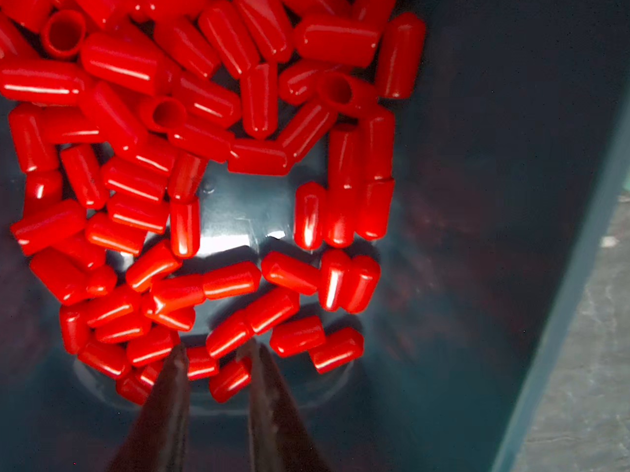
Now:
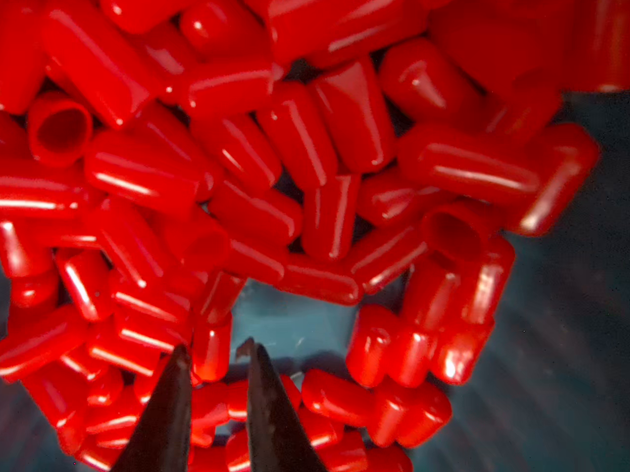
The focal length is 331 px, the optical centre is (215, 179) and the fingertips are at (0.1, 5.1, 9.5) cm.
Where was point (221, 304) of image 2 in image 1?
[188, 182]
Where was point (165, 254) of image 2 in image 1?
[142, 128]
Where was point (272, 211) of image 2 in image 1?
[218, 99]
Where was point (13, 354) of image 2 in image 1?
[30, 229]
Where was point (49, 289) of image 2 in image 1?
[56, 184]
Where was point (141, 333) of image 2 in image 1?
[129, 215]
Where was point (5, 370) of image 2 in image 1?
[24, 241]
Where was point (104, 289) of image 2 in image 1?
[99, 178]
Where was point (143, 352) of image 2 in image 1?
[131, 233]
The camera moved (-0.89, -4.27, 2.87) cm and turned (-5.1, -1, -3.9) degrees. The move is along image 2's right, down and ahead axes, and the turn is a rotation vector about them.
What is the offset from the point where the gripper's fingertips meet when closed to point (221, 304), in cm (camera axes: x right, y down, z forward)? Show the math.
Same point in image 1: (188, 182)
Lens distortion: small
Without the rotation = (188, 182) rotated by (5.1, 1, 3.9) degrees = (195, 151)
Disparity in y = 151 - 304 = -153 px
Pixels from centre = 151 - 179 = -28 px
Depth = (focal length · move down - pixels from centre · move ahead) / disparity = (331 · (-4.27) - (-28) · 2.87) / (-153) = (-1413.37 - (-80.36)) / (-153) = -1333.01 / (-153) = 8.7 cm
Right of the camera ≈ 0.2 cm
Down from the camera ≈ 3.1 cm
Offset = (right, down, depth) - fingertips = (0.2, 3.1, 8.7) - (0.1, 5.1, 9.5) = (0.1, -2.0, -0.8) cm
Between the fingers? no
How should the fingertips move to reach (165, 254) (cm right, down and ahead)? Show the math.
Same point in image 1: (142, 128)
Lens distortion: small
Without the rotation = (142, 128) rotated by (5.1, 1, 3.9) degrees = (151, 93)
Disparity in y = 93 - 254 = -161 px
Pixels from centre = 93 - 179 = -86 px
Depth = (focal length · move down - pixels from centre · move ahead) / disparity = (331 · (-4.27) - (-86) · 2.87) / (-161) = (-1413.37 - (-246.82)) / (-161) = -1166.55 / (-161) = 7.2 cm
Right of the camera = (x - centre x) · depth / focal length = (165 - 215) · 7.2 / 331 = -1.1 cm
Down from the camera = (y - centre y) · depth / focal length = (254 - 179) · 7.2 / 331 = 1.6 cm
Offset = (right, down, depth) - fingertips = (-1.1, 1.6, 7.2) - (0.1, 5.1, 9.5) = (-1.2, -3.5, -2.3) cm
Between the fingers? no
